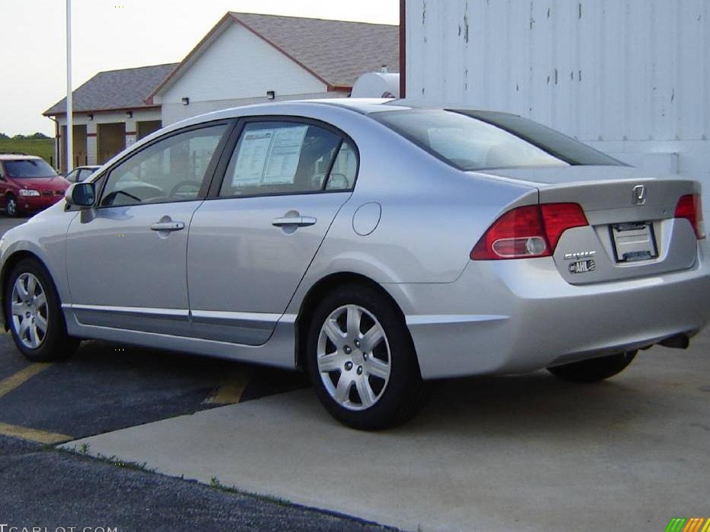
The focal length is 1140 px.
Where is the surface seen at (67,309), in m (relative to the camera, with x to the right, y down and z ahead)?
(-1.77, 0.27, 7.00)

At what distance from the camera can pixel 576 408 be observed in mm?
5779

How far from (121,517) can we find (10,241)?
3733mm

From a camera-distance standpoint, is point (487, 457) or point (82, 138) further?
point (82, 138)

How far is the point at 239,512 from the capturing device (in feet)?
13.7

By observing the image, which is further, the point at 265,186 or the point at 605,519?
the point at 265,186

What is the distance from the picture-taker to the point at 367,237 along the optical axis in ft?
17.2

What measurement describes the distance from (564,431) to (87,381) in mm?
2902

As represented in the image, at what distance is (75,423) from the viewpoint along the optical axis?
221 inches

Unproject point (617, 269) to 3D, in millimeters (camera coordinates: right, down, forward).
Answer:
(1172, 15, 5076)

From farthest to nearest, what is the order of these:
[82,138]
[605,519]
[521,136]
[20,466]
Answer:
[82,138]
[521,136]
[20,466]
[605,519]

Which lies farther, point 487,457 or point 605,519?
point 487,457

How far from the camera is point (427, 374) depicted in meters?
5.04

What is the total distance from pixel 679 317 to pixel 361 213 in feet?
5.13

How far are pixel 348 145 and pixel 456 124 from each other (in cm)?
59

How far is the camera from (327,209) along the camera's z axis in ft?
18.0

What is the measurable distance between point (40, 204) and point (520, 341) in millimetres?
23978

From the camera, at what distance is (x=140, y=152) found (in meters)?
6.80

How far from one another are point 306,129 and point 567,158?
1.33 metres

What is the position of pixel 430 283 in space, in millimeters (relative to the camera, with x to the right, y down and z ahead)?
(332, 79, 4989)

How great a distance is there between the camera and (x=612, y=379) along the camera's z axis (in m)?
6.46

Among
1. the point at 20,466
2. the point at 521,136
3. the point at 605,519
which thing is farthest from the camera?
the point at 521,136

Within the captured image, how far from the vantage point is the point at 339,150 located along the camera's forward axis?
222 inches
